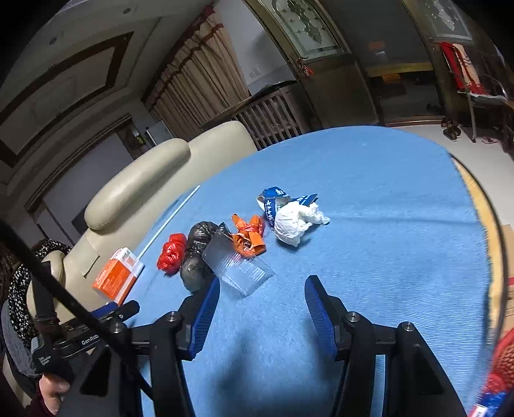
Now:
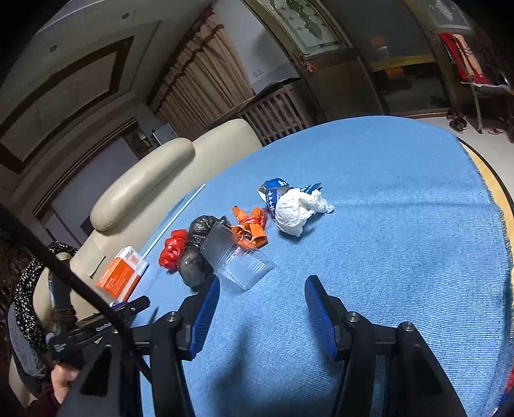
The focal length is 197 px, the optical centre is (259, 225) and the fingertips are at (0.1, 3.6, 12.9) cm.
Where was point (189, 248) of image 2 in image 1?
[190, 254]
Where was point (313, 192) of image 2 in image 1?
[310, 205]
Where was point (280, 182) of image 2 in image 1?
[278, 191]
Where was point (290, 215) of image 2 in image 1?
[289, 227]
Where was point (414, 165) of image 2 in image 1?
[407, 181]
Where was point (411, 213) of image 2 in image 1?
[402, 228]
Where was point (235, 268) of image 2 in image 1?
[236, 274]
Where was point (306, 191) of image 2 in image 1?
[303, 202]
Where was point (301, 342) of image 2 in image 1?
[300, 344]
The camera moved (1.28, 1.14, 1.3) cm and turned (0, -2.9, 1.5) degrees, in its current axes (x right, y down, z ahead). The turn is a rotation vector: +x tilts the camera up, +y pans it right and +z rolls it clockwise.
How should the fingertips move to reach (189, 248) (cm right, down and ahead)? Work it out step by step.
Same point in image 1: (190, 254)
Lens distortion: small
Corrected for the turn = (190, 254) rotated by (0, 2.9, -1.5) degrees = (202, 255)
Disparity in x = 202 - 189 = 13 px
Pixels from centre = 202 - 259 = -57 px
Depth = (focal length × move right - pixels from centre × move ahead) / disparity = (197 × 1.28 - (-57) × 1.3) / 13 = (252.16 - (-74.1)) / 13 = 326.26 / 13 = 25.1 cm
Right of the camera ≈ -9.4 cm
Down from the camera ≈ 3.1 cm
Offset = (right, down, depth) - fingertips = (-9.4, 3.1, 25.1) - (0.1, 3.6, 12.9) = (-9.5, -0.5, 12.2) cm
If I closed now, would that point be between the fingertips? no
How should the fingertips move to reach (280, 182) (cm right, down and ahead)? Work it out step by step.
Same point in image 1: (278, 191)
Lens distortion: small
Corrected for the turn = (278, 191) rotated by (0, 2.9, -1.5) degrees = (287, 190)
Disparity in y = 190 - 182 = 8 px, too small to triangulate
Estimated depth ≈ 29.5 cm
Right of the camera ≈ 3.3 cm
Down from the camera ≈ -6.5 cm
Offset = (right, down, depth) - fingertips = (3.3, -6.5, 29.5) - (0.1, 3.6, 12.9) = (3.2, -10.1, 16.6) cm
If I closed now, would that point be between the fingertips? no
